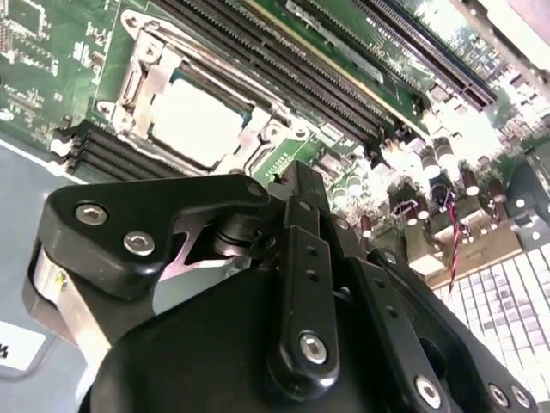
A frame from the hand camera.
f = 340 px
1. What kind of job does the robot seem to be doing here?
Working on a computer motherboard
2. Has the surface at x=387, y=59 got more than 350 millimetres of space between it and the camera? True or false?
False
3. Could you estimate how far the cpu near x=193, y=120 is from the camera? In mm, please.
176 millimetres
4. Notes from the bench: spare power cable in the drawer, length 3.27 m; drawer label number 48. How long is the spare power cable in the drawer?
3.27 m
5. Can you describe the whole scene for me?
A black robotic gripper with silver screws reaches over a green circuit board. The board has a processor socket with a metal frame and rows of dark memory slots beside it. Bright light washes out the upper right, and part of a light-coloured keyboard shows at the right edge.
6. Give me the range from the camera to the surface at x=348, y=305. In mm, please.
88 millimetres
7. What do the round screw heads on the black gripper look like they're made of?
Shiny metal
